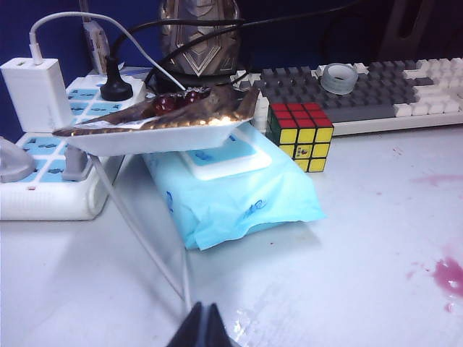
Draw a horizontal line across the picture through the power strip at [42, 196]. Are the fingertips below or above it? below
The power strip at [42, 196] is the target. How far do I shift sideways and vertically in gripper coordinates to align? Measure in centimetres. 15.3 cm left and 6.9 cm down
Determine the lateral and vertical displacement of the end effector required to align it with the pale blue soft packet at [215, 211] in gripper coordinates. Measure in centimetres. 0.8 cm left and 6.0 cm down
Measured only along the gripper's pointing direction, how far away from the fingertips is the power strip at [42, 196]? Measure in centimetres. 16.3 cm
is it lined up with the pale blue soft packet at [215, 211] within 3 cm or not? no
